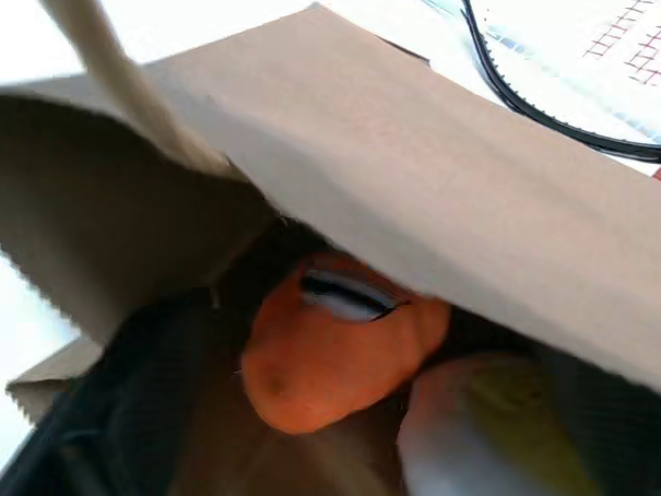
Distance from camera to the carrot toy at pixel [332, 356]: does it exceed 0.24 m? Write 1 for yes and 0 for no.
0
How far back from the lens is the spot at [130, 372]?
Its depth is about 0.062 m.
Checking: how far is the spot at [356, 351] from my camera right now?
Maybe 0.114 m.
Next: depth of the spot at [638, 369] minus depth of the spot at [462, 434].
Approximately -0.044 m.
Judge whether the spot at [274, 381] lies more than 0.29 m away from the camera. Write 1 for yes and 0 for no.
0
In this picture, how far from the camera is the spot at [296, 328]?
Depth: 0.121 m.
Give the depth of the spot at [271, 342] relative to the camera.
Its depth is about 0.120 m.
